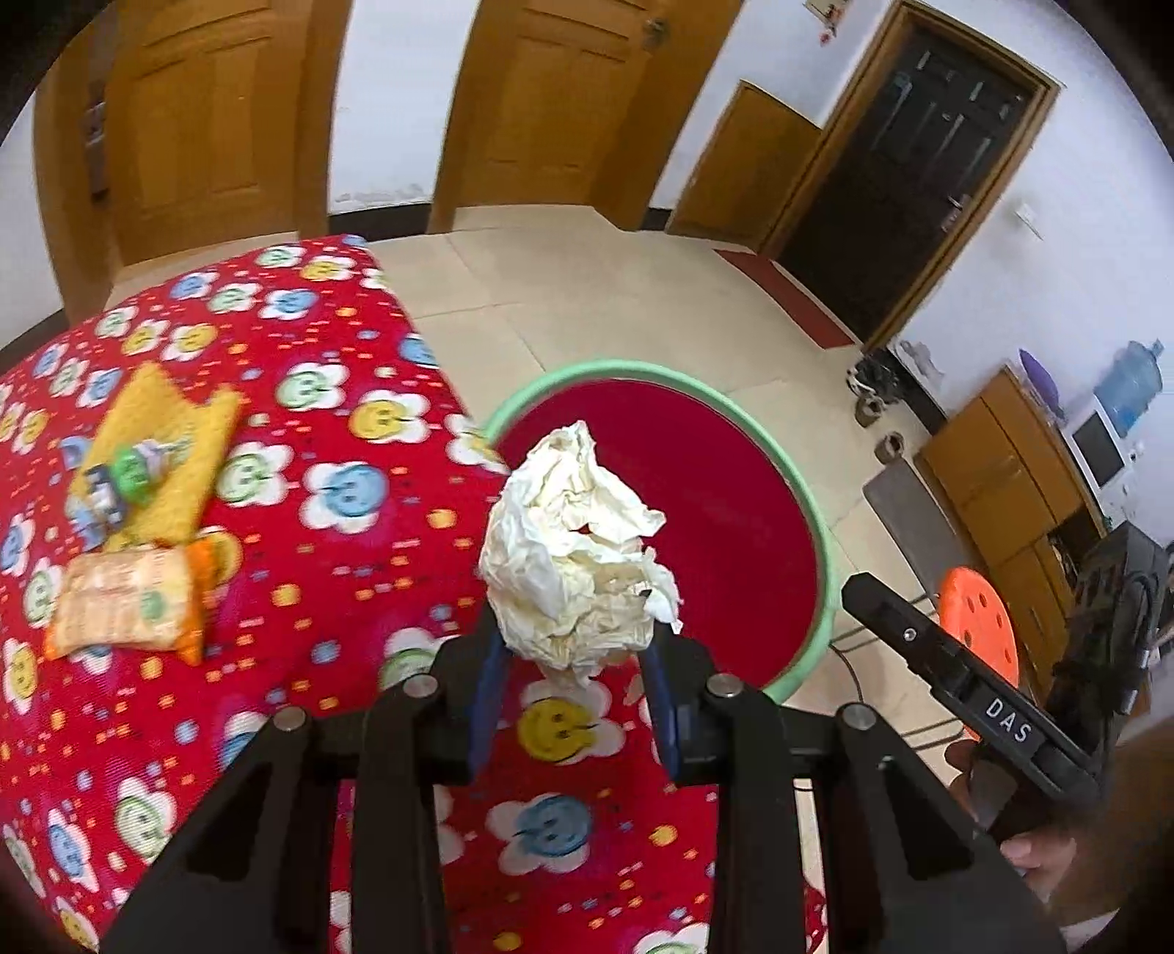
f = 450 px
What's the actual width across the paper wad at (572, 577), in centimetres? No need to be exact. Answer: Approx. 5 centimetres.
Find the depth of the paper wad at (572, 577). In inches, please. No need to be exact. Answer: Approx. 4 inches.
